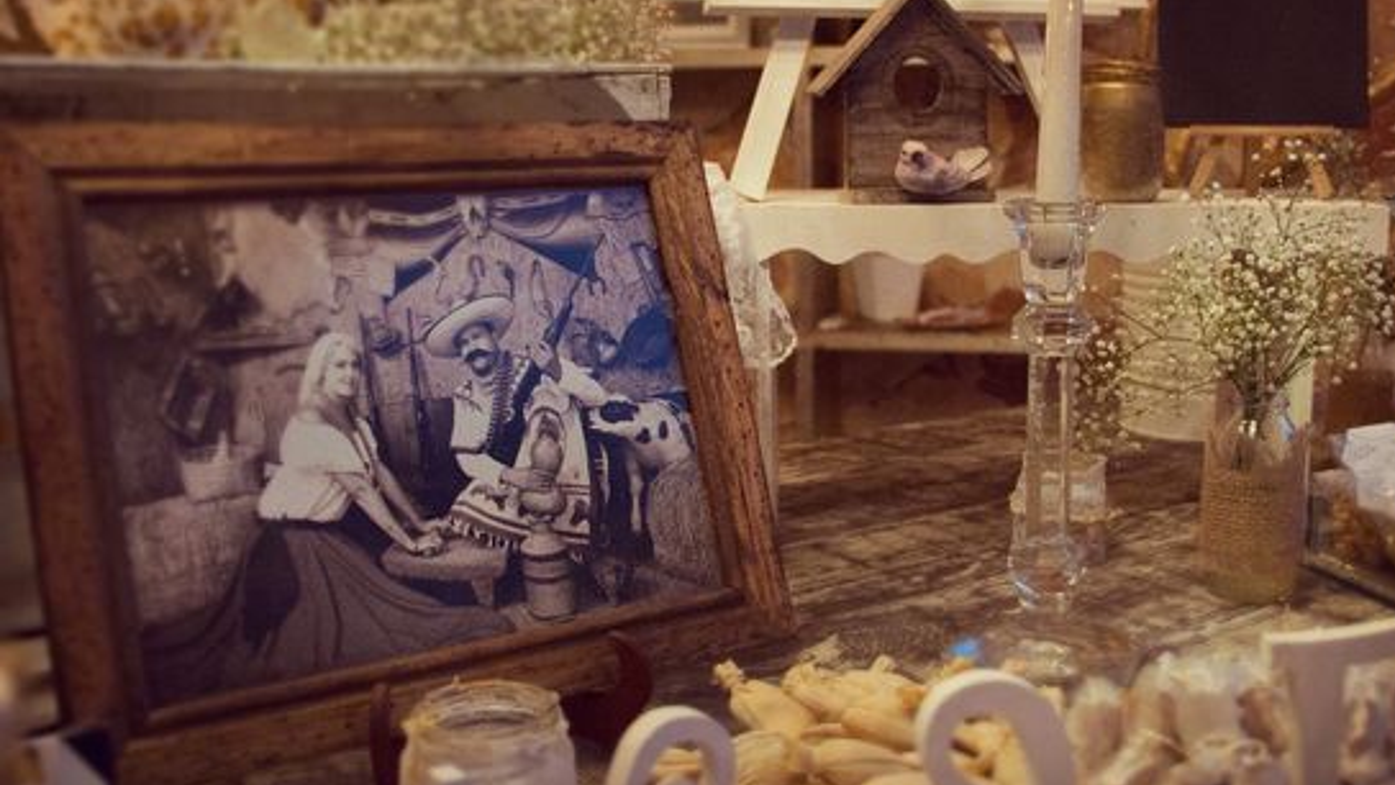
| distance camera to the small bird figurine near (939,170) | 167 centimetres |
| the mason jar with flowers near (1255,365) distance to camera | 150 centimetres |
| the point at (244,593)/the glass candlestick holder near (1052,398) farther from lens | the glass candlestick holder near (1052,398) |
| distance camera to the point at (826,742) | 124 centimetres |
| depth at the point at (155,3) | 115 centimetres |
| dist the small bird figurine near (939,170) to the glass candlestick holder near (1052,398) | 23 centimetres |
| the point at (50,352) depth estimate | 114 centimetres |
